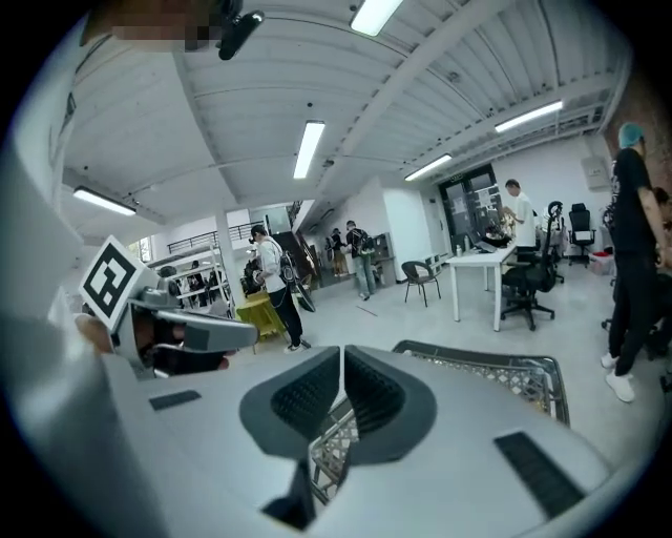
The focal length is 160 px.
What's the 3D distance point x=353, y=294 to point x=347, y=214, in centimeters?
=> It comes to 267.6 centimeters.
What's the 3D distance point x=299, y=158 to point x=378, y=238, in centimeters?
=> It comes to 274.2 centimeters.
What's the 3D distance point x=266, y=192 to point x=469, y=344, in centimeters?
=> It comes to 447.0 centimeters.
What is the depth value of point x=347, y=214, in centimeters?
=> I'd estimate 504.0 centimeters.
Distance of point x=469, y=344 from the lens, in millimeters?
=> Looks like 1203 millimeters.
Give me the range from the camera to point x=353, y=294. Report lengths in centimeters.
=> Close to 383.2 centimeters.
